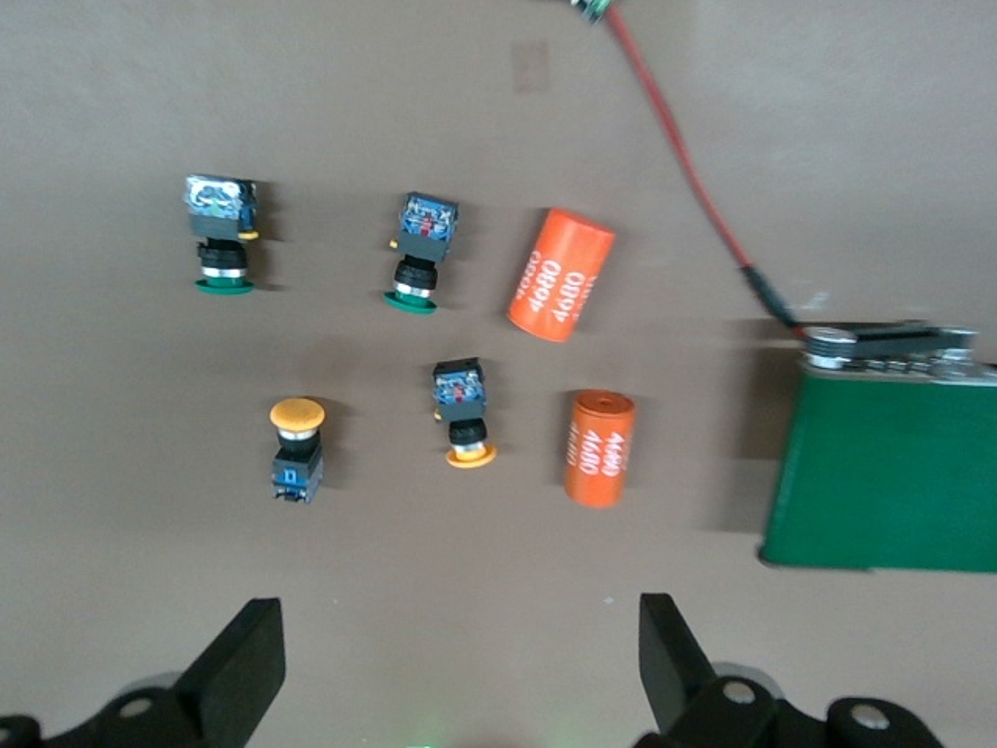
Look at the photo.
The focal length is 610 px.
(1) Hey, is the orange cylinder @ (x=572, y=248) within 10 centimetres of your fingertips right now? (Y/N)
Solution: N
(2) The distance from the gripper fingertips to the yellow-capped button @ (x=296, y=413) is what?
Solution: 33.0 centimetres
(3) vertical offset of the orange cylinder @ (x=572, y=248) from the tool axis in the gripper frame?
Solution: up: 12.7 centimetres
